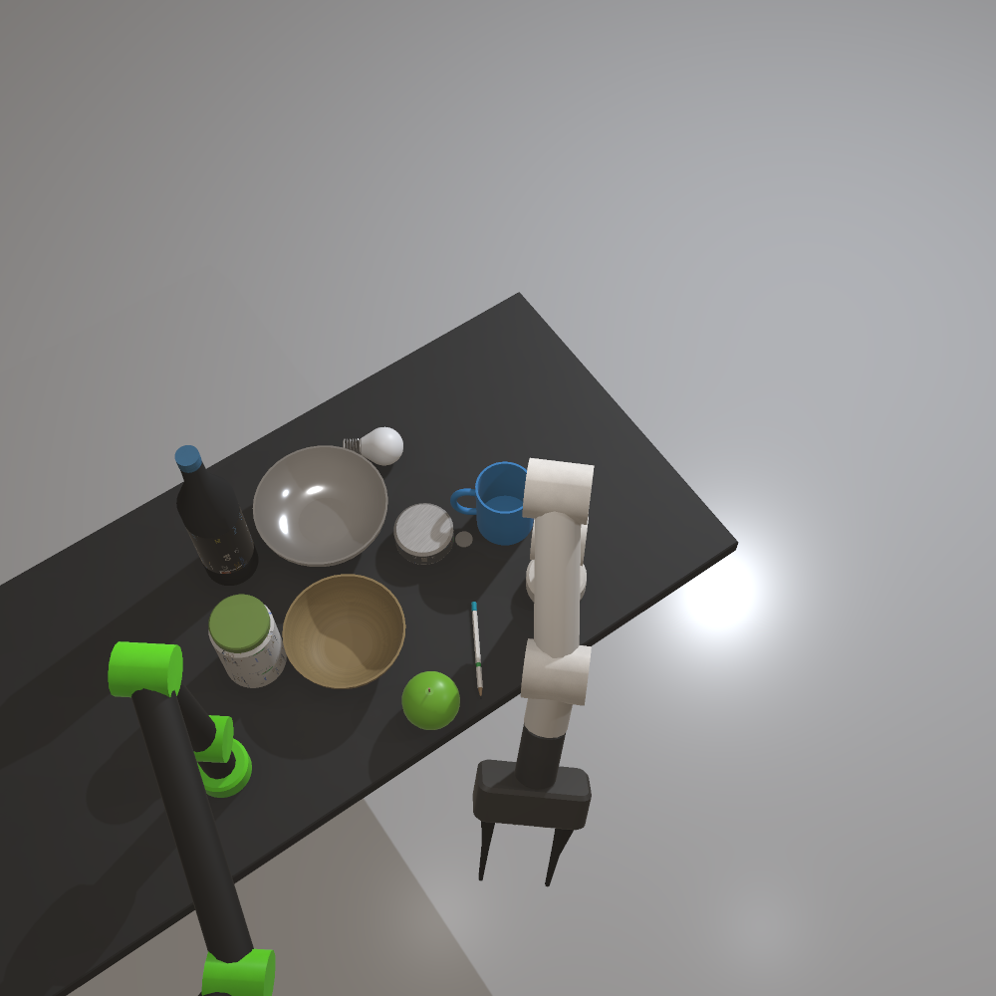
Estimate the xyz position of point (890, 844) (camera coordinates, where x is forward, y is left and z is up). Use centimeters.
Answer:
(239.6, -71.5, -63.0)

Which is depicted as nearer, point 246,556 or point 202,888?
point 202,888

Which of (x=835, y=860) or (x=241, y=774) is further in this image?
(x=835, y=860)

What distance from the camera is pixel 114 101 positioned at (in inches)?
129.40

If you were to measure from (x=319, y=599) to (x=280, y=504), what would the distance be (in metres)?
0.173

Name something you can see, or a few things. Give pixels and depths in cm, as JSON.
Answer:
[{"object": "jar", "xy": [247, 640], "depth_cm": 167.7}, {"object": "bowl", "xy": [344, 631], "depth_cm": 182.5}]

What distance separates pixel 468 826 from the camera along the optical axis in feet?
7.929

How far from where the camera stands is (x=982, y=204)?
311.0 centimetres

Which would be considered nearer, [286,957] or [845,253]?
[286,957]

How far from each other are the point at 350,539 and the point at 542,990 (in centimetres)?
93.0

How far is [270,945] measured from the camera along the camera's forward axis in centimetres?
231.8

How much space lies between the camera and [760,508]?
2.727 meters

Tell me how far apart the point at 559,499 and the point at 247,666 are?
0.554 meters

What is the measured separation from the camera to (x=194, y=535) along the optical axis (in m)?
1.735

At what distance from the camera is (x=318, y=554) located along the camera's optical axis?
6.164 feet

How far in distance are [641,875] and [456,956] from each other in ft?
1.180

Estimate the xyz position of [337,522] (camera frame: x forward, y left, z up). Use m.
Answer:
(1.907, 0.233, -0.035)

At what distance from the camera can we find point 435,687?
1716 mm
